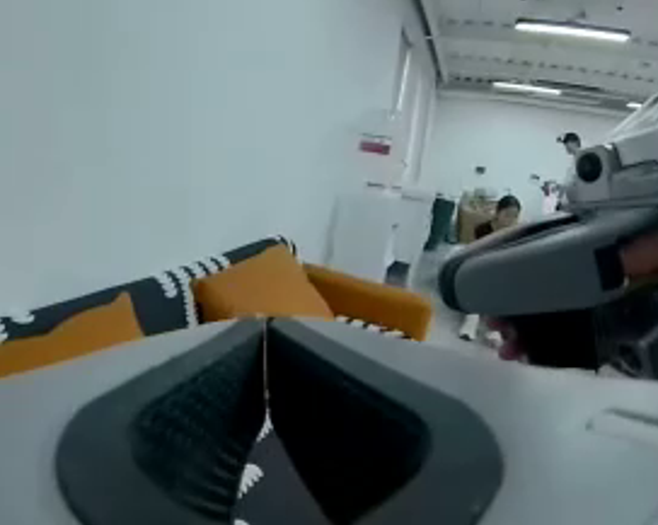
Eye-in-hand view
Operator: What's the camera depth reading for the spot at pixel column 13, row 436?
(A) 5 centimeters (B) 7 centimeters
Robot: A
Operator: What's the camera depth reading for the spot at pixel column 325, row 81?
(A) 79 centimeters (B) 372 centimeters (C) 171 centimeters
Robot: C
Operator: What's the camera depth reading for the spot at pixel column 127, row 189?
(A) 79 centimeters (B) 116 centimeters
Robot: A
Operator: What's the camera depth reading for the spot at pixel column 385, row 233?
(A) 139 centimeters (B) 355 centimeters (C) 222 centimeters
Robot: C
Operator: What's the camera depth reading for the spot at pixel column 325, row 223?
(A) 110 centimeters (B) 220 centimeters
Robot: B
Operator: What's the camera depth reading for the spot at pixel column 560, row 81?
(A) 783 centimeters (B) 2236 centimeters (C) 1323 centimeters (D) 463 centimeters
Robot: D
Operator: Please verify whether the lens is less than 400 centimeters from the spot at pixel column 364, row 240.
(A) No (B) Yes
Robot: B
